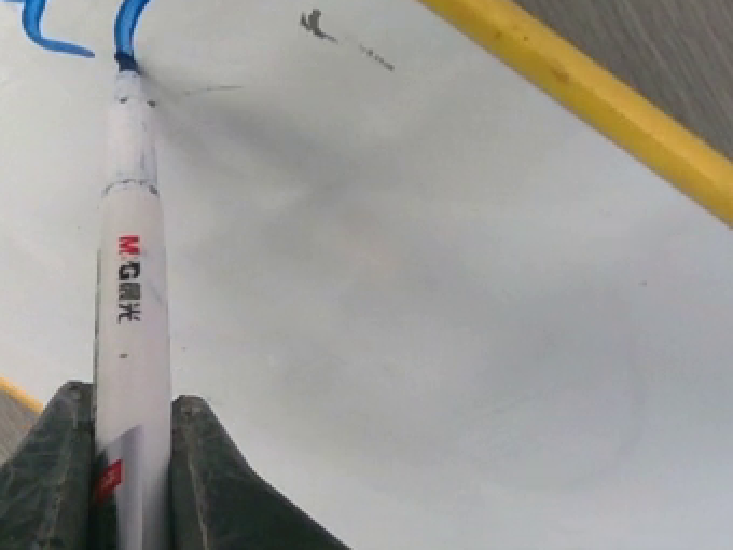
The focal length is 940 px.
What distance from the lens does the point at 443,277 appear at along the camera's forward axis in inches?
7.10

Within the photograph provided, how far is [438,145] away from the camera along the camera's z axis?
156mm

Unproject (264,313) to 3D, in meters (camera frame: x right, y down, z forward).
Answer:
(-0.023, 0.009, 0.210)

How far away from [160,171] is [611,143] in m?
0.09

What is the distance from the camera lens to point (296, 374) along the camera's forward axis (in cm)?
22.4

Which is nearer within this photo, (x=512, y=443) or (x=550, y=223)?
(x=550, y=223)

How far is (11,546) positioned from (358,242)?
0.11 meters

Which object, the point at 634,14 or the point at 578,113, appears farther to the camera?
the point at 634,14

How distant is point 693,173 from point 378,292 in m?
0.07

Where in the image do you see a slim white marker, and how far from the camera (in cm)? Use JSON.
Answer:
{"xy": [128, 266], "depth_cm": 12.6}

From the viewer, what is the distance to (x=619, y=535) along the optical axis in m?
0.23

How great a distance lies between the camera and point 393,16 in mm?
139

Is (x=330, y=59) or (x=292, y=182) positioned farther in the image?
(x=292, y=182)

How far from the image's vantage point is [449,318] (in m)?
0.19

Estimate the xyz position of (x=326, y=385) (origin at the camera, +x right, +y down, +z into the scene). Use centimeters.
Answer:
(-1.0, 2.6, 22.3)

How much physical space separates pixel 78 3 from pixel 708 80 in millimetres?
235

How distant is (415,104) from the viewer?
0.494 feet

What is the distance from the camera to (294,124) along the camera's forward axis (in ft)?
0.54
